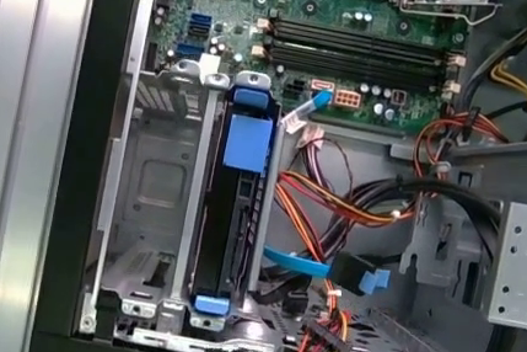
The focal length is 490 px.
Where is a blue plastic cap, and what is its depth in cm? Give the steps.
Pixel: (251, 138)
Edge pixels: (243, 170), (252, 117)
Size in the image = √((252 − 243)² + (170 − 117)²) = 54 px
Real size ≈ 2.7 cm
Depth = focal length × real size ÷ size in the image = 490 × 2.7 ÷ 54 = 24.5 cm
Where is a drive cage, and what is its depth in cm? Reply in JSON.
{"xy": [150, 190], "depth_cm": 40.6}
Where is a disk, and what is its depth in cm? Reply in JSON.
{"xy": [232, 239], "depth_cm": 25.2}
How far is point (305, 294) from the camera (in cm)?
32.8
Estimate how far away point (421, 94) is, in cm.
38.6
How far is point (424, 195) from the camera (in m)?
0.346
